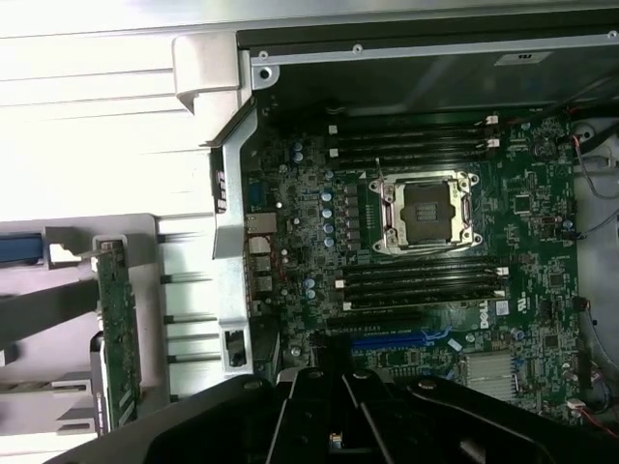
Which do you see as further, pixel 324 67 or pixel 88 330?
pixel 88 330

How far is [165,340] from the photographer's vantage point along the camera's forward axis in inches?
14.61

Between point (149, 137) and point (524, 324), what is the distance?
1.307 ft

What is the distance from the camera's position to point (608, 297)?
36.9 cm

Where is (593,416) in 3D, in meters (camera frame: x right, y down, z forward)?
(0.269, 0.170, 0.356)

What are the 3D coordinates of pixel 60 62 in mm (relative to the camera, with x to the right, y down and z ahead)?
(-237, -167, 360)

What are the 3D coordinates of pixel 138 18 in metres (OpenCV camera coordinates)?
(-0.161, -0.207, 0.357)

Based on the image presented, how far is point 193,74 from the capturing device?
7.85 inches

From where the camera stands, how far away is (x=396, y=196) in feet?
1.134

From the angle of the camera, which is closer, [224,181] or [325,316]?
[224,181]

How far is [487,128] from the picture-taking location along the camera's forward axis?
1.092ft

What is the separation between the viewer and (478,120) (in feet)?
1.133

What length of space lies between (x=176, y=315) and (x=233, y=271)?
20.0cm

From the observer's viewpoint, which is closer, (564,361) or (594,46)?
(594,46)

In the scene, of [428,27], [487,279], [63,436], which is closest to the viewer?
[428,27]

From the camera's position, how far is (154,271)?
36.5 cm

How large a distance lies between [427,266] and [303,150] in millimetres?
156

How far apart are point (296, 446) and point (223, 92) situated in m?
0.178

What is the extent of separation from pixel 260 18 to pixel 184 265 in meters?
0.245

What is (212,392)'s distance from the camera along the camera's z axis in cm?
9.6

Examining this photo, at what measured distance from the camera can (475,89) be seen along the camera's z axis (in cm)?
29.8

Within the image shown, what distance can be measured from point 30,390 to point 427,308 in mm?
372

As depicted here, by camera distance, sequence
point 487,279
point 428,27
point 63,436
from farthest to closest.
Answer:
point 63,436 > point 487,279 > point 428,27
